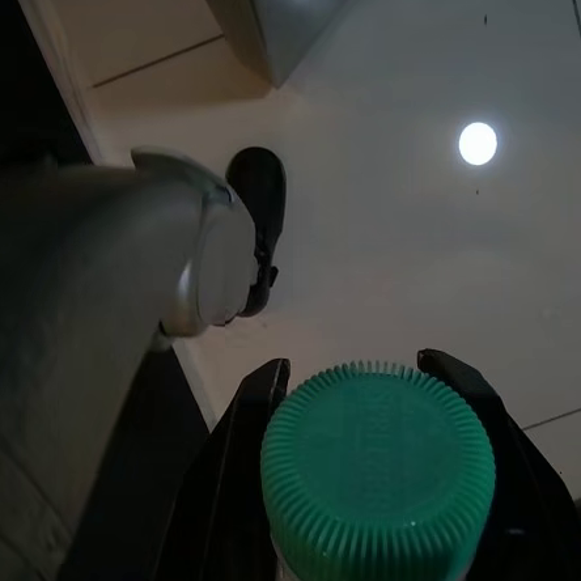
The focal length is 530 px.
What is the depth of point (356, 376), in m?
0.078
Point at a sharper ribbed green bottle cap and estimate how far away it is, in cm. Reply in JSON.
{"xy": [380, 465], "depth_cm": 6.7}
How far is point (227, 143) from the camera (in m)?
0.599
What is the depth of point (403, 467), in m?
0.067
